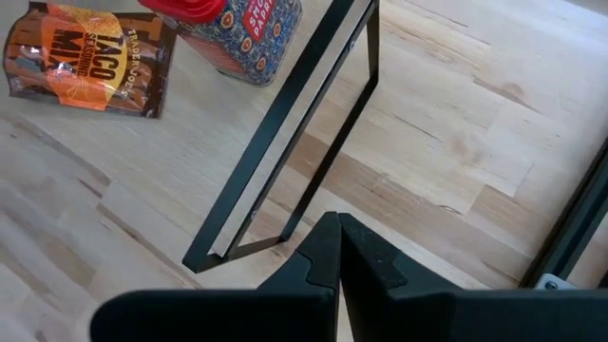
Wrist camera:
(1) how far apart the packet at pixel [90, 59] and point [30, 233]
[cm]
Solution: 32.6 cm
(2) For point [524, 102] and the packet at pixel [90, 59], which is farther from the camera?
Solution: point [524, 102]
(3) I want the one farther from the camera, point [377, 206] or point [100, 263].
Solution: point [100, 263]
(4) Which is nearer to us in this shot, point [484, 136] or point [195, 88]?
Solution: point [195, 88]
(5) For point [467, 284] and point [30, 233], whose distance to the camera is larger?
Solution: point [30, 233]
